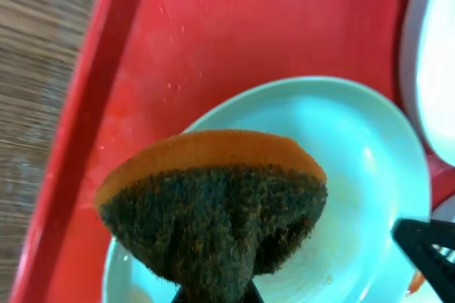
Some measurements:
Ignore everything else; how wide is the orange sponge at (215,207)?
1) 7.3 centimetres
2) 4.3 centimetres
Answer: 2)
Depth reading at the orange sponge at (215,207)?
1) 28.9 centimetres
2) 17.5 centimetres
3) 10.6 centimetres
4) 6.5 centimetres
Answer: 4)
